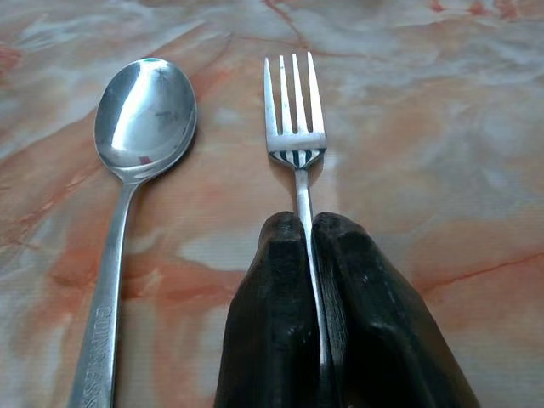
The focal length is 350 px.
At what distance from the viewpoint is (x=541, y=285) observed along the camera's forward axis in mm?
99

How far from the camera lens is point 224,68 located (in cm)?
17.4

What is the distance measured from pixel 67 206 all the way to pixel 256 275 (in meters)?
0.087

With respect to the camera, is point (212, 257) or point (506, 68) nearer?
point (212, 257)

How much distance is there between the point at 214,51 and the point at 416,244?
14.3cm

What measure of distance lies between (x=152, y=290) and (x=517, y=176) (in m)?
0.131

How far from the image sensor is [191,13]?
21.6 centimetres

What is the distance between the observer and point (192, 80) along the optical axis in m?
0.168

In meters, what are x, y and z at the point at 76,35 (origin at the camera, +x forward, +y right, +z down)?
(0.204, -0.116, -0.097)

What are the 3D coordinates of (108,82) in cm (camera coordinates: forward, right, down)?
(17.2, -8.2, -5.9)

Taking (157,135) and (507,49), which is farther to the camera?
(507,49)

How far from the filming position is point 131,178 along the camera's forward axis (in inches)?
4.93

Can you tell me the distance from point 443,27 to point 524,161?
0.342 feet

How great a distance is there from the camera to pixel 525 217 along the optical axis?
0.371 feet

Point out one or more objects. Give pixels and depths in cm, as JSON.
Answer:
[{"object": "steel spoon", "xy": [143, 119], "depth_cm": 13.2}, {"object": "steel fork", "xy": [297, 144], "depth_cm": 13.4}]

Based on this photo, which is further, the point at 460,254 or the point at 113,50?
the point at 113,50

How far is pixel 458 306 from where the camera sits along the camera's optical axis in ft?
0.314

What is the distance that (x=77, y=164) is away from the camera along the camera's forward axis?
0.136m
